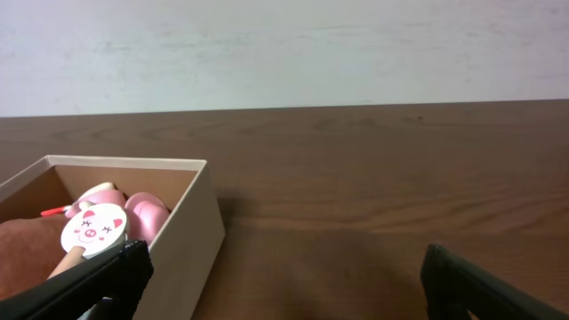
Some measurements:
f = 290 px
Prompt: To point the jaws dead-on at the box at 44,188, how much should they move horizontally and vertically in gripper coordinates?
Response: Left: 246 mm, down: 79 mm

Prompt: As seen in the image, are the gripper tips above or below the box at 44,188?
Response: Below

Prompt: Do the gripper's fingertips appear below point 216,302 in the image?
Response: No

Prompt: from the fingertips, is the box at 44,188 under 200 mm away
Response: No

